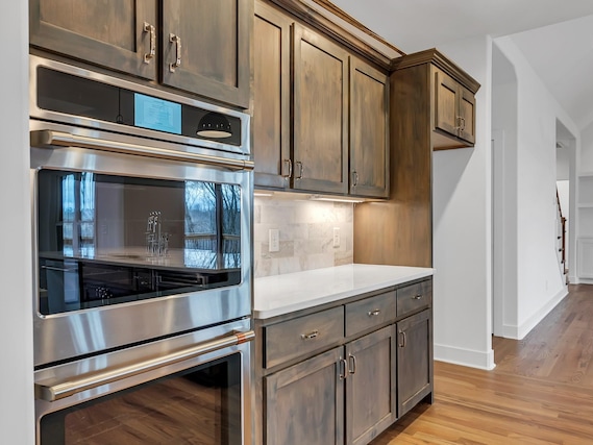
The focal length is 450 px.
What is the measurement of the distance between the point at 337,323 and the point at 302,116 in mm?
1048

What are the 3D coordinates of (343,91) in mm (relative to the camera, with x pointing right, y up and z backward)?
(273, 765, -2610)

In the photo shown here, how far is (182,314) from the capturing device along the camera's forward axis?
133cm

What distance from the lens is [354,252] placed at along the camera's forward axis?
130 inches

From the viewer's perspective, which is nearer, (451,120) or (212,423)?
(212,423)

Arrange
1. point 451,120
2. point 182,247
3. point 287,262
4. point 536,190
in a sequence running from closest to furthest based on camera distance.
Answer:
point 182,247 < point 287,262 < point 451,120 < point 536,190

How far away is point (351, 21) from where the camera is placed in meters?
3.06

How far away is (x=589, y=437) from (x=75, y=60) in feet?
10.3

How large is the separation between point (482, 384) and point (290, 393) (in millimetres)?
2234

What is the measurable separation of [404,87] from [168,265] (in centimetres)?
234

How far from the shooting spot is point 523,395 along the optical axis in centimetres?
320

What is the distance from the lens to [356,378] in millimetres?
2179

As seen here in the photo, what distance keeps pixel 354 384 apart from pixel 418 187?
1437 millimetres

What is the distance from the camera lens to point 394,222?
10.3 feet

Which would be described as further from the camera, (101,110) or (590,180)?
(590,180)

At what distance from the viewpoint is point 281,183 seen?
2179 mm

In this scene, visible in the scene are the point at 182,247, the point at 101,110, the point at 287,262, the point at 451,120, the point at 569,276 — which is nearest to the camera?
the point at 101,110

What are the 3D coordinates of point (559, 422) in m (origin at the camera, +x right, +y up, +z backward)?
(1.62, -1.23, -2.78)

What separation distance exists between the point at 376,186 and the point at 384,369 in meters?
1.17

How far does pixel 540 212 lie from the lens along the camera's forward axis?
574 cm

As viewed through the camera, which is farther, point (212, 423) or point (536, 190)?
point (536, 190)

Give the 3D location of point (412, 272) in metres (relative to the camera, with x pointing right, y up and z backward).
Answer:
(0.72, -0.31, -2.81)

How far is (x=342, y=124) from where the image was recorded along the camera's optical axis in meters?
2.60
